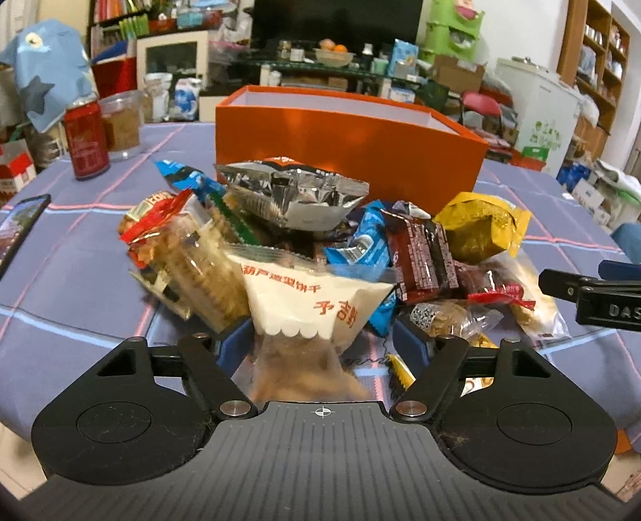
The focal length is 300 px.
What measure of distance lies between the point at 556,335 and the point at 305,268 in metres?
0.238

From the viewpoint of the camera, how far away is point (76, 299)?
178 mm

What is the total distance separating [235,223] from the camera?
0.195 m

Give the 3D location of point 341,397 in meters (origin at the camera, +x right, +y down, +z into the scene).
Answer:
(0.007, 0.075, 0.140)

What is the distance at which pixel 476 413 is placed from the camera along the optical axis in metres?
0.055

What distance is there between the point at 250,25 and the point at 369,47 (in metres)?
0.767

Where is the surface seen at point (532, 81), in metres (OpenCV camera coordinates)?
(1.301, -1.075, 1.328)

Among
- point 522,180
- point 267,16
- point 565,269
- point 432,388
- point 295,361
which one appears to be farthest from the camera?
point 267,16

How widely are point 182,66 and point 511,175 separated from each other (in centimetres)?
177.8

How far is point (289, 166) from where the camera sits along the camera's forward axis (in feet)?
0.631

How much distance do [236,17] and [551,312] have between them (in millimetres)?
2245

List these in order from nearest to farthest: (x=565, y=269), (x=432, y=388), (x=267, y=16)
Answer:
(x=432, y=388), (x=565, y=269), (x=267, y=16)

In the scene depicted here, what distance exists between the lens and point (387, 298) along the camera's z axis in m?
0.201

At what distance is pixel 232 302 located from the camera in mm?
159

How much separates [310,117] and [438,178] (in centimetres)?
15.4

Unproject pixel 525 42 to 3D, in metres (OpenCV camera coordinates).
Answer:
(1.610, -1.688, 1.562)

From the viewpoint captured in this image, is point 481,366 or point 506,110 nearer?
point 481,366

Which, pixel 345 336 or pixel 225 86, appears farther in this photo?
pixel 225 86

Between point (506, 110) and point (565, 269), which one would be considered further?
point (506, 110)

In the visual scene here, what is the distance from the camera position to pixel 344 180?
7.29 inches

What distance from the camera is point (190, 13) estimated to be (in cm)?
115.8

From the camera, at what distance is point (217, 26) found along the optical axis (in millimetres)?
1334

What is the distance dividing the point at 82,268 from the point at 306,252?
0.691 ft
